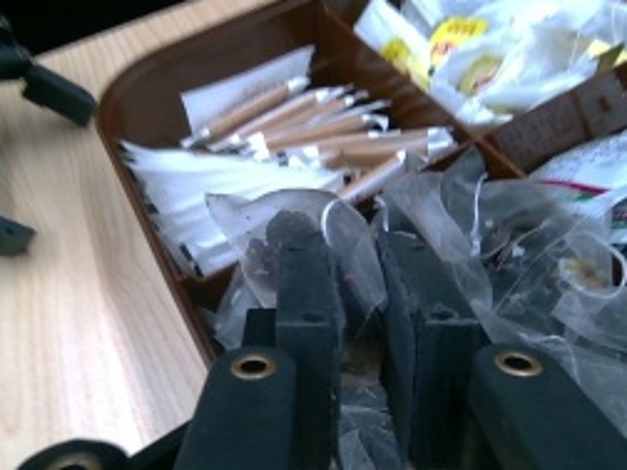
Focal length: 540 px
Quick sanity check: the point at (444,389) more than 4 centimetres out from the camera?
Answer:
Yes
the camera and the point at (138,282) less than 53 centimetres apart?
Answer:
Yes
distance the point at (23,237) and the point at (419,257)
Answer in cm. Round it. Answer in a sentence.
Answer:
Measured in 3D, the distance from the point at (23,237) to the point at (419,257) is 22 centimetres.
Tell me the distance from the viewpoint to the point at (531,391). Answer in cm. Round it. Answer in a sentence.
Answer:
In this image, the depth of the point at (531,391) is roughly 6 centimetres.
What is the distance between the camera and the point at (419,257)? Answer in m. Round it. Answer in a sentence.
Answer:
The distance from the camera to the point at (419,257) is 0.10 metres.
